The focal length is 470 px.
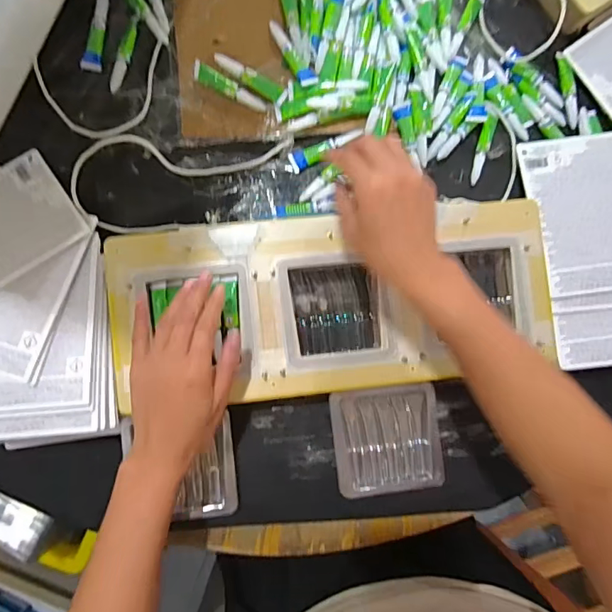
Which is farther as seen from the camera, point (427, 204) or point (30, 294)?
point (30, 294)

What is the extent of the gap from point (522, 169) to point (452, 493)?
1.153 ft

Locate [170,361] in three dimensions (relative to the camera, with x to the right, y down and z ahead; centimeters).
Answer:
(-10.7, 4.4, 37.1)

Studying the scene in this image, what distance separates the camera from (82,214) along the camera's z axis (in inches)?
18.22

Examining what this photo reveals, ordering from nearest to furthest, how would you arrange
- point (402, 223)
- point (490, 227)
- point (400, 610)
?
point (402, 223), point (400, 610), point (490, 227)

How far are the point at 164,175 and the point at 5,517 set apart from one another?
451 mm

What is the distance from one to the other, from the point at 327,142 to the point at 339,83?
0.062m

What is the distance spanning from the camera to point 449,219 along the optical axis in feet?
1.528

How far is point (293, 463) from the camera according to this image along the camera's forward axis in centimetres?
48.1

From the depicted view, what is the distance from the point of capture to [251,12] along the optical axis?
488 millimetres

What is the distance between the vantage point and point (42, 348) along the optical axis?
0.427m

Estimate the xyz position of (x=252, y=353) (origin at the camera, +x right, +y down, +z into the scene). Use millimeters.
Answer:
(-51, 45, 445)

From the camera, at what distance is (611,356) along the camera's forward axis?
18.31 inches

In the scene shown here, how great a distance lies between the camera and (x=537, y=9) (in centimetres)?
51.7

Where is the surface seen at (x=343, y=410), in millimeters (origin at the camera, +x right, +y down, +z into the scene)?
(38, 103, 465)

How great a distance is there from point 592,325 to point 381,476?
0.854ft

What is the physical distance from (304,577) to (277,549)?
0.181 feet

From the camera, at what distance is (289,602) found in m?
0.489

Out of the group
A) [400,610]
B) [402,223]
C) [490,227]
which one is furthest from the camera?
[490,227]

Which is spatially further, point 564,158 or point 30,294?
point 564,158

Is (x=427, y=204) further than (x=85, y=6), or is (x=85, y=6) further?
(x=85, y=6)

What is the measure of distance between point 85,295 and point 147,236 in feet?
0.270

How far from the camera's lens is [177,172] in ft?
1.588
